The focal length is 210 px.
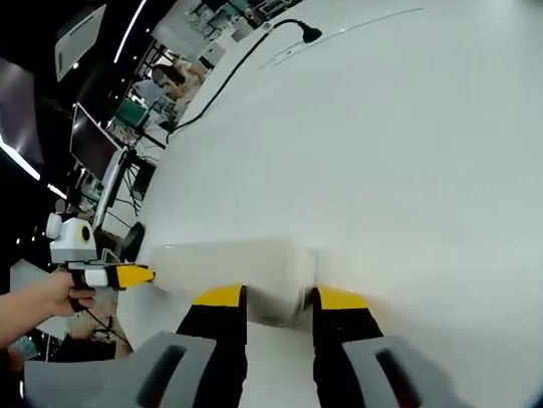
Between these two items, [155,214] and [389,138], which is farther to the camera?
[155,214]

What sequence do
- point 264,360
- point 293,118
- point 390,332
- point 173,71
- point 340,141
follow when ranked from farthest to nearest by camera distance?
point 173,71 → point 293,118 → point 340,141 → point 264,360 → point 390,332

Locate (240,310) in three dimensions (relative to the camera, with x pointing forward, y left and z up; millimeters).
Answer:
(89, 14, -49)

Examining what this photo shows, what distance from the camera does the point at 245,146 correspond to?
10.39 inches

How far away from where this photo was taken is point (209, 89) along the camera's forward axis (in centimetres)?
58.5

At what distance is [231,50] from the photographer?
76.0cm

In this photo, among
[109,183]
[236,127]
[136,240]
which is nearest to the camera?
[236,127]

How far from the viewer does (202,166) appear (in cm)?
33.1

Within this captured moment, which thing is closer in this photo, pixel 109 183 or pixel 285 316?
pixel 285 316

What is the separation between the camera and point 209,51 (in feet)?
9.046

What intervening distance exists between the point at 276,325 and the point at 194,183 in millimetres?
267

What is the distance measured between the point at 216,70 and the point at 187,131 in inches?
15.35

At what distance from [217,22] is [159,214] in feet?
20.948

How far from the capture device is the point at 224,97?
427 millimetres

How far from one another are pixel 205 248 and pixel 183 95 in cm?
240.9

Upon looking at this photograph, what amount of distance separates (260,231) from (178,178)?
0.912ft

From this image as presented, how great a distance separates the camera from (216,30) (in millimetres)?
4378

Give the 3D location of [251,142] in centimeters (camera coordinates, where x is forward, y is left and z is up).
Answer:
(25.8, 2.5, 7.7)

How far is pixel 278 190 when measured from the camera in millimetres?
191

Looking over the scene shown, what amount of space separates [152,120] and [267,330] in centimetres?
247.6

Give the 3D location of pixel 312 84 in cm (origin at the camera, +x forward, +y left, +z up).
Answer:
(22.7, -5.0, 14.5)

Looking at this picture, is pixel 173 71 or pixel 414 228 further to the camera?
pixel 173 71

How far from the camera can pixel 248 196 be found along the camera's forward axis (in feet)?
0.708
